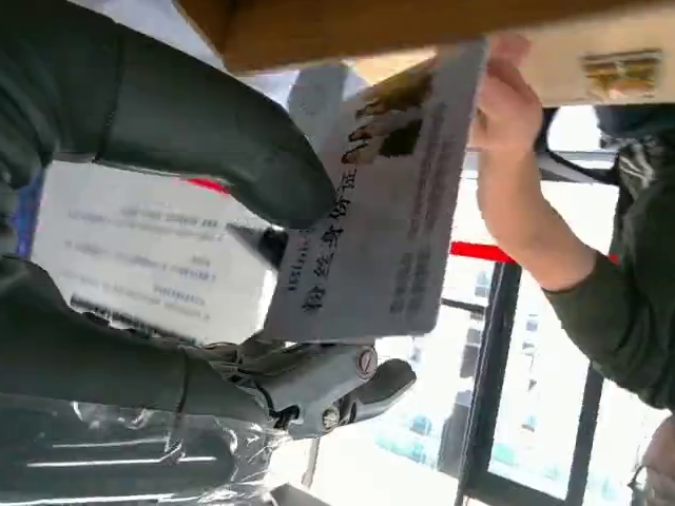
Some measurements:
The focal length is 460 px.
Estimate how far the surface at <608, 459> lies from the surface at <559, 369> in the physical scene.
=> about 0.60 m
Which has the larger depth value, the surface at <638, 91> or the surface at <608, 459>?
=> the surface at <608, 459>
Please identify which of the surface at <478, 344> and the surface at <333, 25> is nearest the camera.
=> the surface at <333, 25>
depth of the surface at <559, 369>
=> about 3.13 m
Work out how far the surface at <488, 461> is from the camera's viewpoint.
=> about 3.21 m
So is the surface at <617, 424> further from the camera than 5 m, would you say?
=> no
